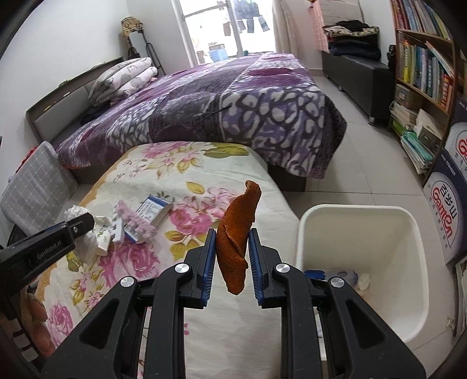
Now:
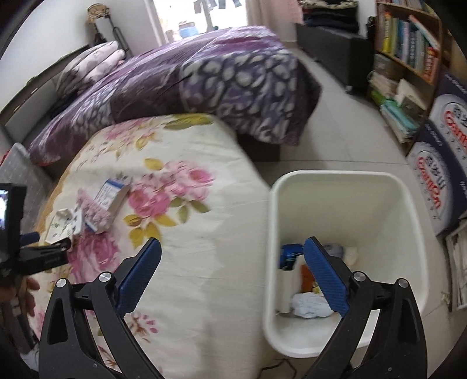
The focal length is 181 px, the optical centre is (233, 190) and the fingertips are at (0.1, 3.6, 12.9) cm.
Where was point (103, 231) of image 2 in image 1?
[143, 242]
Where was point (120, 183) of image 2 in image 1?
[163, 201]
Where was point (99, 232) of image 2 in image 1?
[139, 242]
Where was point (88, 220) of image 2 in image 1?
[127, 230]
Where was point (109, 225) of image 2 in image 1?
[152, 237]
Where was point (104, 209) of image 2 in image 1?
[147, 223]
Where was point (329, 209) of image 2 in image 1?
[348, 239]
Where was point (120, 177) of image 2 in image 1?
[162, 195]
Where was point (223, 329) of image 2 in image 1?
[252, 333]
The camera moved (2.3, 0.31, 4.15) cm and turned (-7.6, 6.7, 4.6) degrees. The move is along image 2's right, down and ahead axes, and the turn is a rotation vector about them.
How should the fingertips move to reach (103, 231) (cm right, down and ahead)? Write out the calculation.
Same point in image 1: (143, 242)
Lens distortion: too large to triangulate
Depth by eye ≈ 20.5 cm
Right of the camera ≈ -18.7 cm
Down from the camera ≈ 5.9 cm
From the fingertips = (right, down, depth) - fingertips = (-18.7, 5.9, 20.5) - (0.1, 3.6, 12.9) = (-18.8, 2.3, 7.6) cm
Between the fingers? no
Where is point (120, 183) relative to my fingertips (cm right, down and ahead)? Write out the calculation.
Same point in image 1: (163, 201)
Lens distortion: too large to triangulate
Depth by eye ≈ 25.6 cm
Right of the camera ≈ -18.7 cm
Down from the camera ≈ -1.1 cm
From the fingertips = (right, down, depth) - fingertips = (-18.7, -1.1, 25.6) - (0.1, 3.6, 12.9) = (-18.8, -4.7, 12.7) cm
Between the fingers? no
